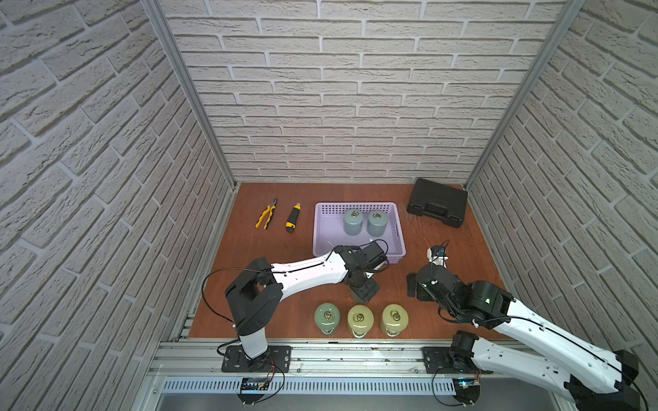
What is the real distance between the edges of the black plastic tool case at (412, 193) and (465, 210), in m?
0.242
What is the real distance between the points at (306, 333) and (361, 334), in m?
0.179
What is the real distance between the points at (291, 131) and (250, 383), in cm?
90.2
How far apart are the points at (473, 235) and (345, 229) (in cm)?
54.1
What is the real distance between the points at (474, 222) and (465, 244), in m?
0.137
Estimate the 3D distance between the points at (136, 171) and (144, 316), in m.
0.413
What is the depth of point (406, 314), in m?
0.767
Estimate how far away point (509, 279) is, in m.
0.977
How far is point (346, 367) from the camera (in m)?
0.749
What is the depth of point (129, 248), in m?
0.650
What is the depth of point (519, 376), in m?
0.559
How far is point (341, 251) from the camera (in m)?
0.610
